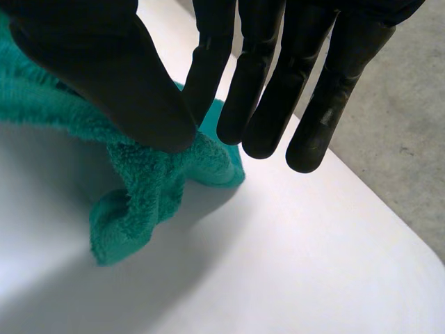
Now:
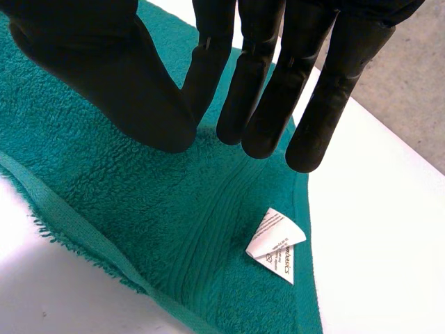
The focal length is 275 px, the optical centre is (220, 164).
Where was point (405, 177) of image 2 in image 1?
[343, 206]
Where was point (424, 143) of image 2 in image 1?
[367, 172]
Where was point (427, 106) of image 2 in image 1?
[370, 140]
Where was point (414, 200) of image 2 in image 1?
[348, 228]
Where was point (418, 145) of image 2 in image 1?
[363, 173]
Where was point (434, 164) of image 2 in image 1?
[375, 191]
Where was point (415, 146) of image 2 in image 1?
[360, 174]
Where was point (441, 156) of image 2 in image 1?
[381, 184]
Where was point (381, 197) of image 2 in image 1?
[316, 226]
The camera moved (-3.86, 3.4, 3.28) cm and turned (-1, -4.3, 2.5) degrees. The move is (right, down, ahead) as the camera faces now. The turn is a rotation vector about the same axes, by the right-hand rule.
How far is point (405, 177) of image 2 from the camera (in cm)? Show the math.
Match in image 1: (343, 206)
Lens distortion: small
Without the rotation = (343, 206) rotated by (1, 4.3, -2.5) degrees = (370, 197)
Disparity in x = 370 − 405 = -35 px
Pixels from centre = 370 − 220 = 150 px
Depth = (focal length × move right − pixels from centre × move ahead) ÷ disparity = (275 × (-3.86) − 150 × 3.28) ÷ (-35) = (-1061.5 − 492) ÷ (-35) = -1553.5 ÷ (-35) = 44.4 cm
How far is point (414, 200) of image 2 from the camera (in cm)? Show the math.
Match in image 1: (348, 228)
Lens distortion: small
Without the rotation = (348, 228) rotated by (1, 4.3, -2.5) degrees = (376, 219)
Disparity in x = 376 − 414 = -38 px
Pixels from centre = 376 − 220 = 156 px
Depth = (focal length × move right − pixels from centre × move ahead) ÷ disparity = (275 × (-3.86) − 156 × 3.28) ÷ (-38) = (-1061.5 − 511.68) ÷ (-38) = -1573.18 ÷ (-38) = 41.4 cm
